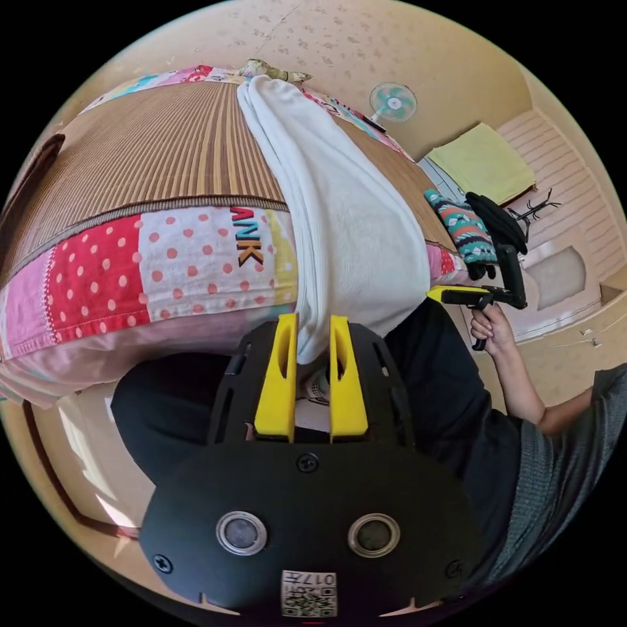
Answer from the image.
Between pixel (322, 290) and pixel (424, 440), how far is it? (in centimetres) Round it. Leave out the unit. 42
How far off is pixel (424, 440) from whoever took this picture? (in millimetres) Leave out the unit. 339
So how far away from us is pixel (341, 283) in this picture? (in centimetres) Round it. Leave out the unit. 26
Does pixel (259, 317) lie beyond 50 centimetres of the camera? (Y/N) N.
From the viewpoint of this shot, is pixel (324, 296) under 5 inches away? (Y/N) N.
